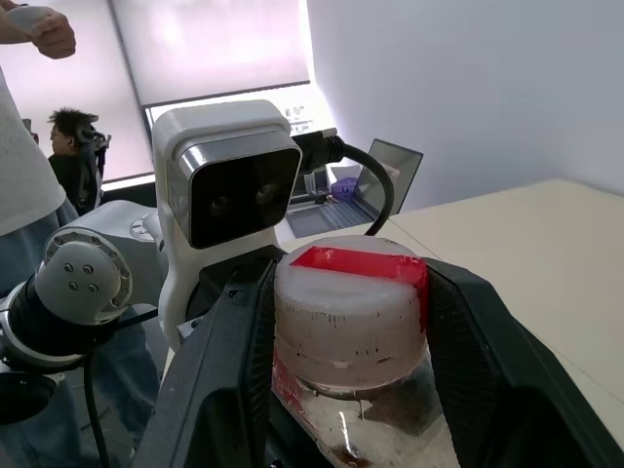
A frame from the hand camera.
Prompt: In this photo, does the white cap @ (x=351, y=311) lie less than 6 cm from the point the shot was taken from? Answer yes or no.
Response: no

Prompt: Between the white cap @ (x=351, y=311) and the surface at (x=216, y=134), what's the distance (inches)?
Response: Close to 2.7 in.

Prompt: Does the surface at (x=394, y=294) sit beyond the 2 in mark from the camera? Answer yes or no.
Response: yes

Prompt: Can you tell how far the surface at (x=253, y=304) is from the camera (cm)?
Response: It's roughly 7.5 cm from the lens.

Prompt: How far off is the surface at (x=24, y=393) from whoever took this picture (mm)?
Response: Estimated at 255 mm.

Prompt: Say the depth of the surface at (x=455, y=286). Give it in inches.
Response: About 3.0 in from the camera.

